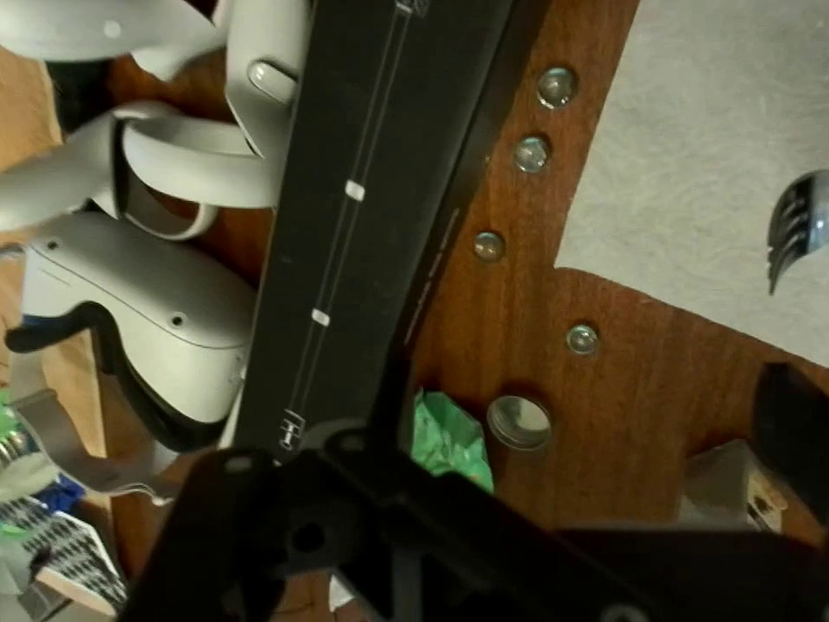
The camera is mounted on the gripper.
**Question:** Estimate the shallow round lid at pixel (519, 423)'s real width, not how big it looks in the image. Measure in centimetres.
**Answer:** 4.1 cm.

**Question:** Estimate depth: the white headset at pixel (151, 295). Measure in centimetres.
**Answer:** 39.3 cm.

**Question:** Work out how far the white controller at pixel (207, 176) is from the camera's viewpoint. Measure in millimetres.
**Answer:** 320 mm.

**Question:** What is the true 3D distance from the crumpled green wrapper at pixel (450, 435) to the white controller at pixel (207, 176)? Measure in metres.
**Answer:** 0.215 m.

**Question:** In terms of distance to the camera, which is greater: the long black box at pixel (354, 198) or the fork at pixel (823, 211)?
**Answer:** The long black box.

